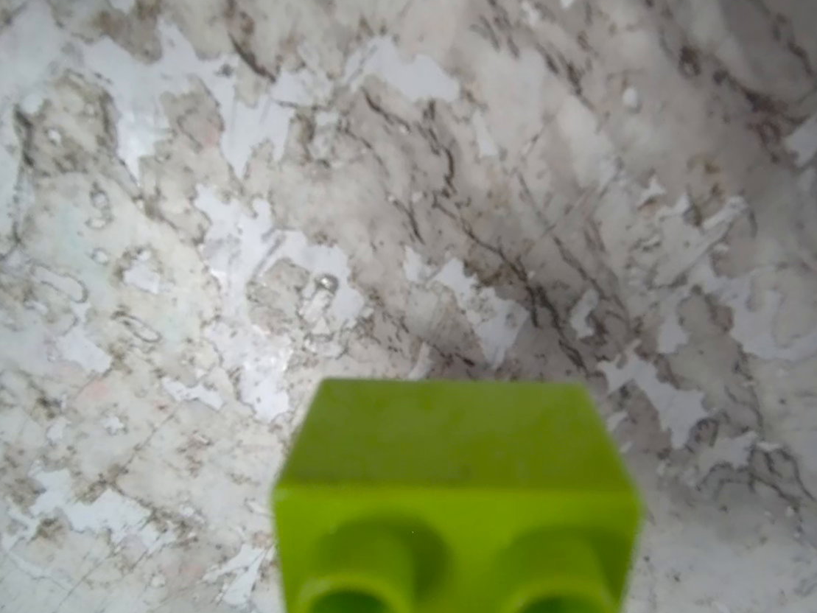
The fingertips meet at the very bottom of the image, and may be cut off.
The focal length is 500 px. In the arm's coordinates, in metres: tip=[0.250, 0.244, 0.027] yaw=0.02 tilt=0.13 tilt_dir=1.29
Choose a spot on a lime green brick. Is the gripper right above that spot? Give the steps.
Lime green brick: at (451, 541)
Where the gripper would land: (427, 527)
Gap right in the image: about 0.001 m
Gap up in the image: about 0.041 m (measured in the arm's xy plane; from this camera angle, the point appears below the landing spot)
Image right, in the arm's axes = (cos(yaw), sin(yaw)) = (cos(0.02), sin(0.02)) = (1.000, 0.020)
Image up, in the arm's axes = (-sin(yaw), cos(yaw)) = (-0.020, 1.000)
Move = gap right * image right + gap up * image up = 0.001 * (1.000, 0.020) + 0.041 * (-0.020, 1.000) = (0.000, 0.041) m
Goal = tip + move = (0.250, 0.244) + (0.000, 0.041) = (0.250, 0.285) m
Length of the move = sqrt(0.000^2 + 0.041^2) = 0.041 m
Lined up (within 0.02 m)? 0.041 >= 0.02, so no
